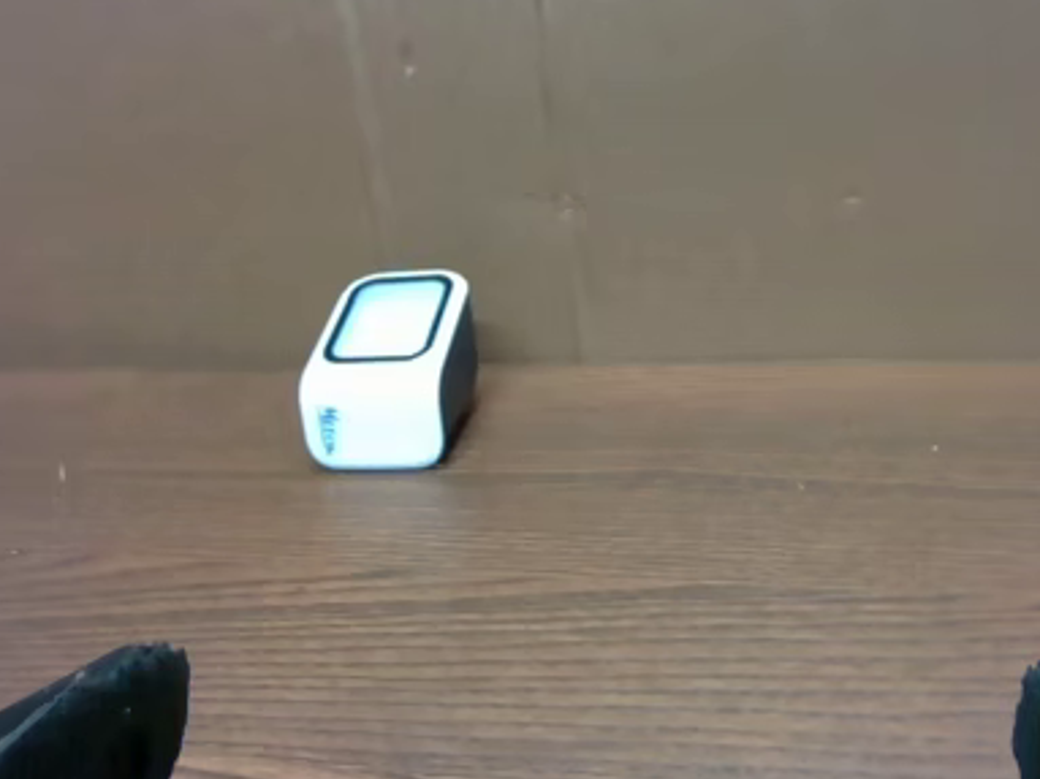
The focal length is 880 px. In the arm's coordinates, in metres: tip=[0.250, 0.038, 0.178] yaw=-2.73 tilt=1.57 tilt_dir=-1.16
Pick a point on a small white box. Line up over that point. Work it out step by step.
Small white box: at (386, 378)
Going straight down, the gripper lands: below the image
Gap right in the image ≈ -0.143 m
Gap up in the image ≈ 0.403 m
Image right, in the arm's axes = (cos(yaw), sin(yaw)) = (cos(-2.73), sin(-2.73)) = (-0.916, -0.400)
Image up, in the arm's axes = (-sin(yaw), cos(yaw)) = (0.400, -0.916)
Move = gap right * image right + gap up * image up = -0.143 * (-0.916, -0.400) + 0.403 * (0.400, -0.916) = (0.292, -0.312) m
Target = tip + move = (0.250, 0.038) + (0.292, -0.312) = (0.542, -0.274) m
Length of the move = sqrt(0.292^2 + (-0.312)^2) = 0.427 m
Lined up already (within 0.02 m)? 0.427 >= 0.02, so no
